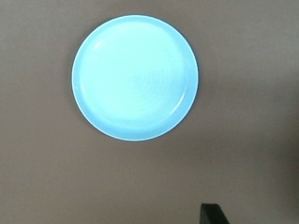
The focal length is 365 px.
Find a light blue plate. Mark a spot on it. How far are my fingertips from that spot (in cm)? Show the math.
Where the fingertips would meet: at (92, 223), depth: about 16.4 cm
Light blue plate: at (136, 76), depth: about 54.8 cm
Forward = object depth - fingertip depth = 54.8 - 16.4 = 38.4 cm
Right of the fingertips: about 4.2 cm
Down from the fingertips: about -7.7 cm
Total distance = sqrt(forward^2 + right^2 + down^2) = sqrt(38.4^2 + 4.2^2 + (-7.7)^2) = 39.4 cm
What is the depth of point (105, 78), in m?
0.55
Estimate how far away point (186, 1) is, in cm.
54.2
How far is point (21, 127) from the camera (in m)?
0.56
